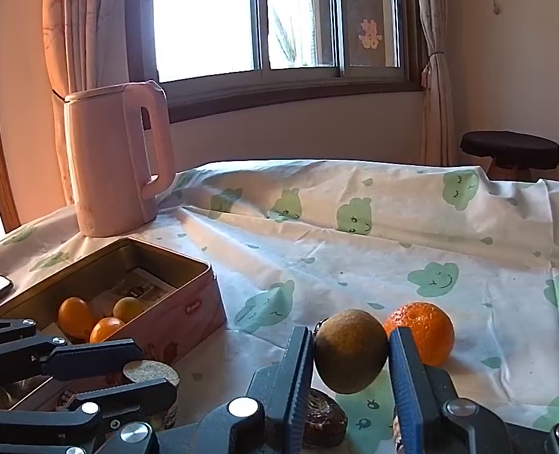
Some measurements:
> Could you estimate how far the spot at (x=518, y=123) is from the camera, in mm? Reply in plain English.
I'd say 1952 millimetres.
> Range to the spot at (x=71, y=393), in mm? Reply in plain English.
Around 180 millimetres.
> Which is farther from the spot the photo was taken from, the spot at (x=483, y=139) or the spot at (x=397, y=365)? Reply in plain English.
The more distant is the spot at (x=483, y=139).
> Let me know the depth of the spot at (x=316, y=202). (Unit: mm) Reply in plain English.
Around 437 millimetres.
> The spot at (x=413, y=387) is less than 100 millimetres from camera, true? (Y/N)
Y
> Quick check: how far is the spot at (x=413, y=387) from the spot at (x=518, y=123), in mm? Reply in plain English.
They're about 2518 millimetres apart.
> So how far away from us is the spot at (x=204, y=12) in this picture, in mm? Reply in plain English.
About 1303 millimetres from the camera.
